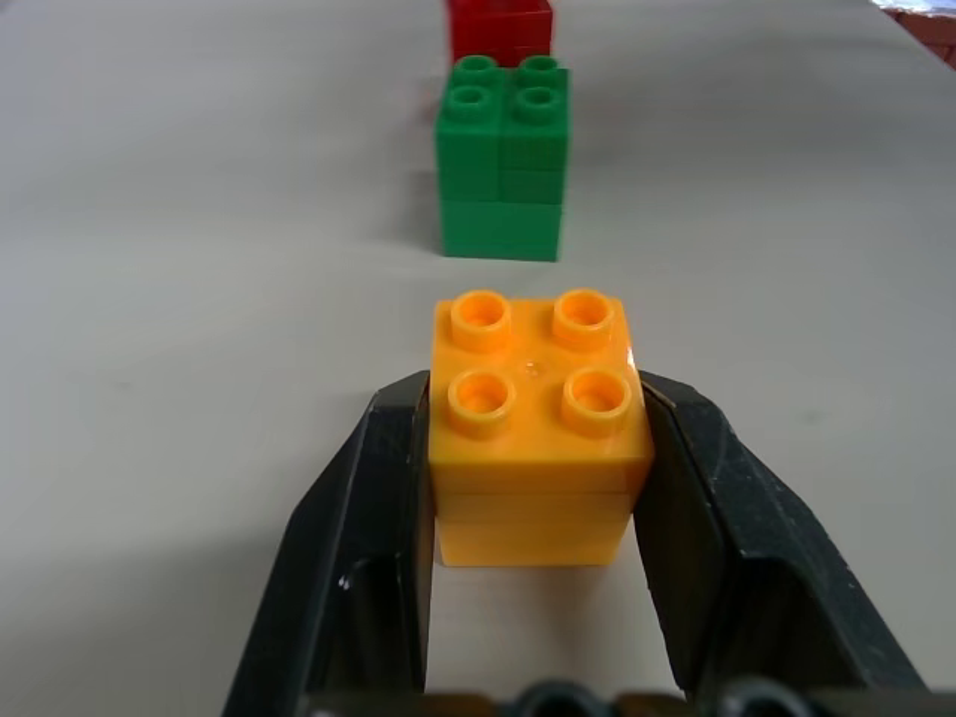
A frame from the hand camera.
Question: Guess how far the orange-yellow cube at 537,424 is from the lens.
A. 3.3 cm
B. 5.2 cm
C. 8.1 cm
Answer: C.

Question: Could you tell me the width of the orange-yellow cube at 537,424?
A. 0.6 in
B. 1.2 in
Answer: B.

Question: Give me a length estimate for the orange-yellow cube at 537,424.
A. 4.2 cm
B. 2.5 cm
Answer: A.

